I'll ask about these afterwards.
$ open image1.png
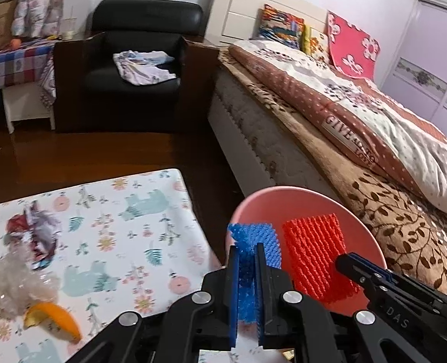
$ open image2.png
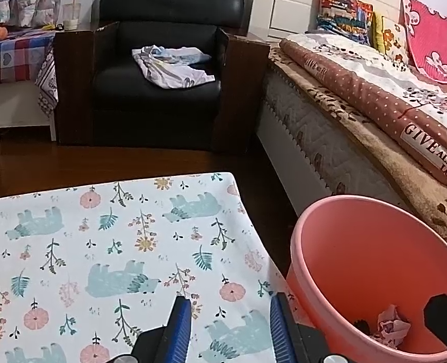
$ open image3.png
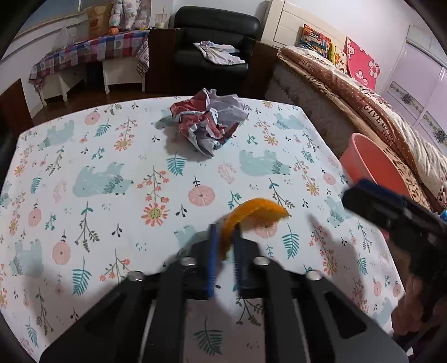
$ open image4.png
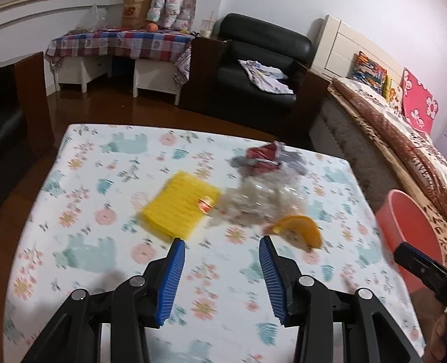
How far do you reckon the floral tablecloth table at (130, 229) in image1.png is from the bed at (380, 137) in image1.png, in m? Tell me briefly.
My estimate is 0.567 m.
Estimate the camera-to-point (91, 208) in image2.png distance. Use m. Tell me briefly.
It's about 0.323 m away.
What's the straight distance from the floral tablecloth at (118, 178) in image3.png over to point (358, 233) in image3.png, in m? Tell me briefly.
The distance is about 0.276 m.
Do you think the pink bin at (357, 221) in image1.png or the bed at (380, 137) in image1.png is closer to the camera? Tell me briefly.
The pink bin is closer to the camera.
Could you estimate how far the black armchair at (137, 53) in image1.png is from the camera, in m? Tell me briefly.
1.221 m.
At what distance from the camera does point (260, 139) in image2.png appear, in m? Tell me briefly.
I'd estimate 1.411 m.
